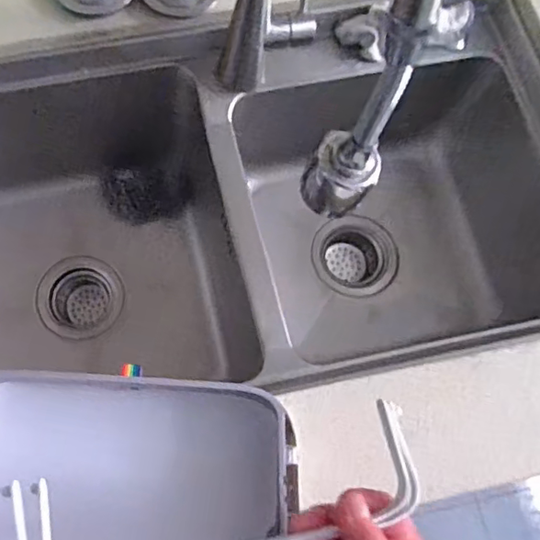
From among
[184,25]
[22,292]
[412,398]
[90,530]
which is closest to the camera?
[90,530]

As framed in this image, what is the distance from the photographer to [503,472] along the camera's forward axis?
0.472m

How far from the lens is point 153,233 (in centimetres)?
72.6

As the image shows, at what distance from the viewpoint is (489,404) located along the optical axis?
19.34 inches

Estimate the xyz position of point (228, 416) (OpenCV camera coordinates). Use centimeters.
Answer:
(-3.5, 11.8, 44.9)

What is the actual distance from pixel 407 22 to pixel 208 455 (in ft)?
1.052

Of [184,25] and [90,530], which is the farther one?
[184,25]

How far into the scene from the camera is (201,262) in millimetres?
713

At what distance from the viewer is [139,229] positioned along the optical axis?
2.383 ft

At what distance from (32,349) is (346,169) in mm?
448

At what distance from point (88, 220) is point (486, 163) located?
48.5 centimetres

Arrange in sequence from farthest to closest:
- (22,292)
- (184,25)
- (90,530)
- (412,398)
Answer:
(22,292), (184,25), (412,398), (90,530)

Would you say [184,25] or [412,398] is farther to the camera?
[184,25]

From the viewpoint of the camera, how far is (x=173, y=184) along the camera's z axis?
0.714 metres

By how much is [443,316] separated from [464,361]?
26.9cm

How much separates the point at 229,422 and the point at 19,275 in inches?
14.78

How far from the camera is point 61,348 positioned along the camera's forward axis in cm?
65.8

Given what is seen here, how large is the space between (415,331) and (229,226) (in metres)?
0.335

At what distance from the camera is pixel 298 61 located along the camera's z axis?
0.618 meters

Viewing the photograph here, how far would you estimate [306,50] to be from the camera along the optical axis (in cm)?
61.5

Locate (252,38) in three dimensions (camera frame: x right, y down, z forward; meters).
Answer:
(-0.021, -0.213, 0.545)

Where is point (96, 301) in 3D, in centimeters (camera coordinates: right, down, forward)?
(-22.0, 4.1, 69.0)

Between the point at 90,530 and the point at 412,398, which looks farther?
the point at 412,398
